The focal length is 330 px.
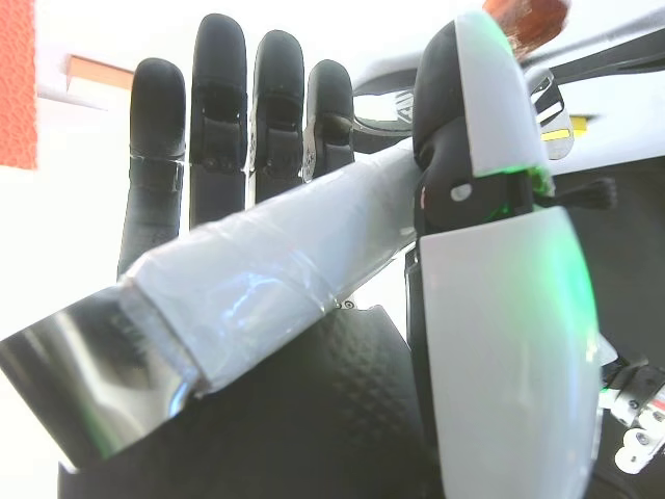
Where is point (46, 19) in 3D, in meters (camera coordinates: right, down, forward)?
(-0.160, -0.138, 0.169)

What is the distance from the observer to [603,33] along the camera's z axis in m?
0.20

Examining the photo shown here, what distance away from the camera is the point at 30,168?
0.12 meters

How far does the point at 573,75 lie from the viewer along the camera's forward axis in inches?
8.44

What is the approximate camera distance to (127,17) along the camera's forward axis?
0.570 ft

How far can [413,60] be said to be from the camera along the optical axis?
225 mm

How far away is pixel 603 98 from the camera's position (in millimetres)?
289

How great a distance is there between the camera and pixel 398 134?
0.37 meters

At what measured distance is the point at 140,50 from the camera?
0.20m

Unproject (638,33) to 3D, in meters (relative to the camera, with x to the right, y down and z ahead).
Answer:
(0.192, -0.148, 0.192)

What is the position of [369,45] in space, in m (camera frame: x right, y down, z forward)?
(0.022, -0.143, 0.208)

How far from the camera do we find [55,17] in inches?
6.64
